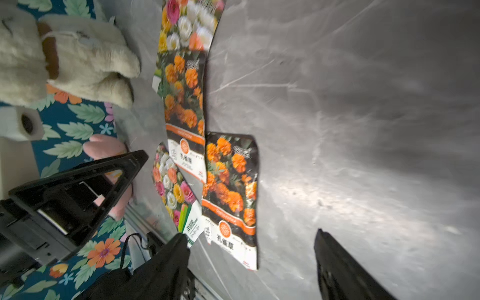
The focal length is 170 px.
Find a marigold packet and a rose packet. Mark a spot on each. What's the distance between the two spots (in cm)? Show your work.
Marigold packet: at (229, 200), depth ≈ 23.6 cm
Rose packet: at (182, 204), depth ≈ 32.1 cm
Offset in the image plane ≈ 10.2 cm
Depth offset = 32.1 − 23.6 = 8.5 cm
Straight-line distance = √(offset in the image plane² + depth offset²) = √(10.2² + 8.5²) = 13.3 cm
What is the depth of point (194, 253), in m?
0.33
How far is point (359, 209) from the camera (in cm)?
14.0
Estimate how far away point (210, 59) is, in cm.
21.1
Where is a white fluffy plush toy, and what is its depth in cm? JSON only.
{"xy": [72, 52], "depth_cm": 27.2}
